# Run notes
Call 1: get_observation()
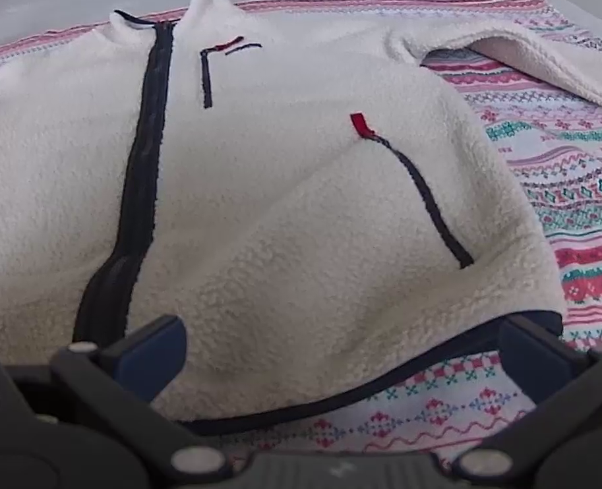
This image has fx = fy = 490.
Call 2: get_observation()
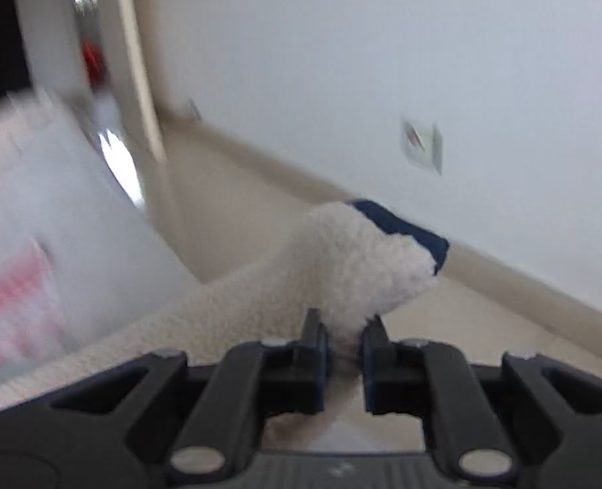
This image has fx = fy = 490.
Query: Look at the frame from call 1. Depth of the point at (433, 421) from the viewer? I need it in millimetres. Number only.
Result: 237
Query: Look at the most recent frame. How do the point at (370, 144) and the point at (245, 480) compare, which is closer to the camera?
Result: point at (245, 480)
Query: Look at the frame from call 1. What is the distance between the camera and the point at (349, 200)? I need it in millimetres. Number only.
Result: 319
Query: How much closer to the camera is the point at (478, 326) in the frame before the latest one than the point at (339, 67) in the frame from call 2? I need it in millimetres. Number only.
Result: 757
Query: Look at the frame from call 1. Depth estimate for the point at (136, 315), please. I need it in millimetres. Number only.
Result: 243
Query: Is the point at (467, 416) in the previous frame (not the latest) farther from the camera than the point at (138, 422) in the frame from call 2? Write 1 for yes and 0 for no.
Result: 1
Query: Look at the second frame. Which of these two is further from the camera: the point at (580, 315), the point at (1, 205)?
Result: point at (580, 315)
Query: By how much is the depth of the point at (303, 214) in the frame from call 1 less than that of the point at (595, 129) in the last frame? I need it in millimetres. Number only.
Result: 296
